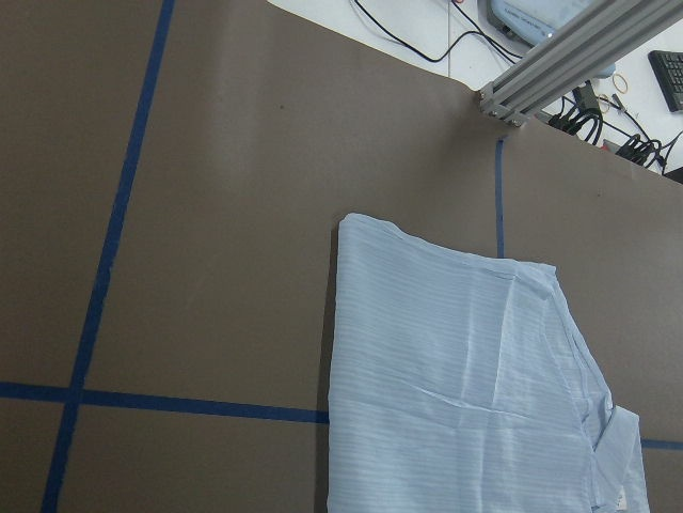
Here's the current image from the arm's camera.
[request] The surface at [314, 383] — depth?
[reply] approximately 16.8 inches
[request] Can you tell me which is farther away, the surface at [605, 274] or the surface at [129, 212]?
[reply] the surface at [605, 274]
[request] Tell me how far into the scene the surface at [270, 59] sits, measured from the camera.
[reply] approximately 19.4 inches
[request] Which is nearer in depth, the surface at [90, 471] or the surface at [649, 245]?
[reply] the surface at [90, 471]
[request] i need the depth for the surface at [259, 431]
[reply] approximately 15.5 inches
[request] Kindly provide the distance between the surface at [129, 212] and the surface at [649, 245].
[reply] approximately 27.0 inches
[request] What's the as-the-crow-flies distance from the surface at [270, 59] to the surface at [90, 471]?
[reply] approximately 15.4 inches
